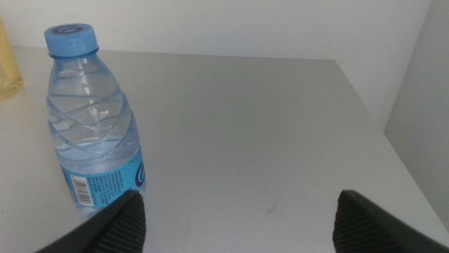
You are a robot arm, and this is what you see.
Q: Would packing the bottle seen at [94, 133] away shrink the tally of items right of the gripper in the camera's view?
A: No
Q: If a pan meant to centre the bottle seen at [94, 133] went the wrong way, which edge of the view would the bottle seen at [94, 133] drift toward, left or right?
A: Left
